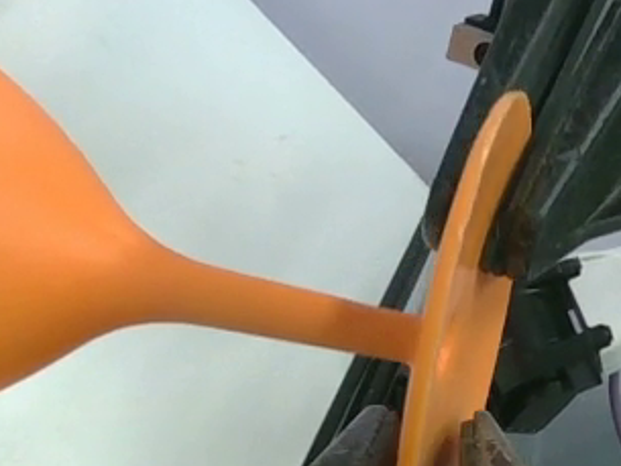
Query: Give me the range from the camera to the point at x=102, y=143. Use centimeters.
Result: Around 56 centimeters
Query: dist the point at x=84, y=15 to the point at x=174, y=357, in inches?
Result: Around 10 inches
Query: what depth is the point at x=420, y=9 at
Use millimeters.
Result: Around 776 millimeters
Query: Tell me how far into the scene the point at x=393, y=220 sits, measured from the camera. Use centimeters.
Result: Around 73 centimeters
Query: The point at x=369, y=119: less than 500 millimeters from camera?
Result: Nope
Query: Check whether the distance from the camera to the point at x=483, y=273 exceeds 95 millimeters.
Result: Yep
